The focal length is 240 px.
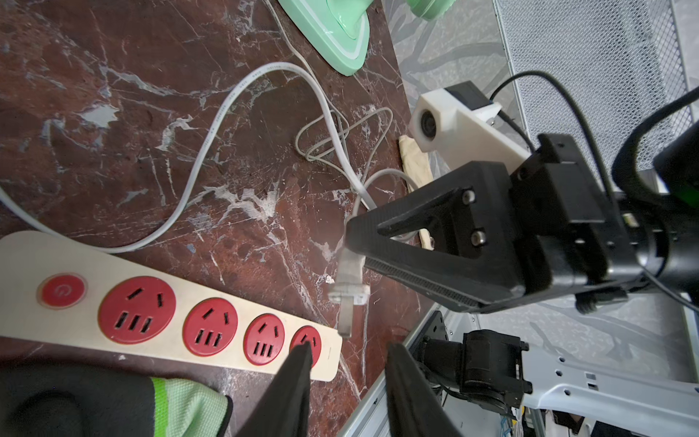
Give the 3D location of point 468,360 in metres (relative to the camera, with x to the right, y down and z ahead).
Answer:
(0.170, 0.189, 0.345)

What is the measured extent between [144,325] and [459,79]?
690mm

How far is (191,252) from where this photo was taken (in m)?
0.201

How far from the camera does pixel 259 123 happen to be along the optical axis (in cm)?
27.0

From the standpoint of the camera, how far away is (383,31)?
56.3 centimetres

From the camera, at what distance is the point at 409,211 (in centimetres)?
13.0

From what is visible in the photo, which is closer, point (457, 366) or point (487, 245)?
point (487, 245)

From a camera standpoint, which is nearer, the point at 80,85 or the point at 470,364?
the point at 80,85

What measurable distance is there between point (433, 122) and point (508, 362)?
0.319 meters

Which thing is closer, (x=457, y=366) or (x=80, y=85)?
(x=80, y=85)

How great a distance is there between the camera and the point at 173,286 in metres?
0.164

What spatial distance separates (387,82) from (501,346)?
1.637 feet

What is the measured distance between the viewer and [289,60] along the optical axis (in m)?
0.323

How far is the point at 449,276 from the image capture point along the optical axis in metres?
0.113

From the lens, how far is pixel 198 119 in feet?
0.734

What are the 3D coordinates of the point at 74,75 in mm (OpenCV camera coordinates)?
(-188, -91, 168)

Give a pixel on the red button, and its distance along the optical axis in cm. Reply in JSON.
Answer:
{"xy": [60, 291], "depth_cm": 12.7}

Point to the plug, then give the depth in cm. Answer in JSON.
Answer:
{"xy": [350, 291], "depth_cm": 11.6}

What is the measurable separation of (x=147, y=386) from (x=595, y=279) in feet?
0.806
